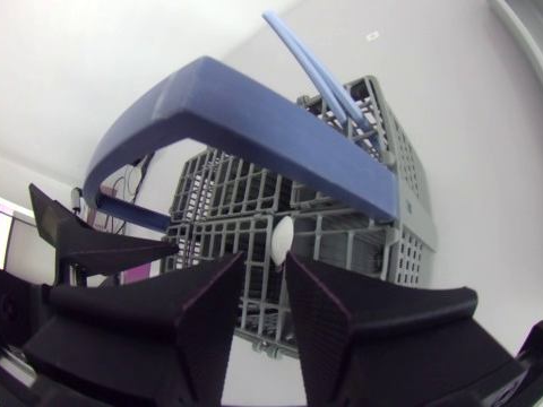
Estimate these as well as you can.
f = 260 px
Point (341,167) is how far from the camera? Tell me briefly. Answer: The range from the camera to point (341,167) is 71 mm.
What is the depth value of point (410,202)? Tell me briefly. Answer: The camera depth at point (410,202) is 105 mm.
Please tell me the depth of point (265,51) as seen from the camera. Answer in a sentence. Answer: Relative to the camera, point (265,51) sits at a depth of 493 mm.
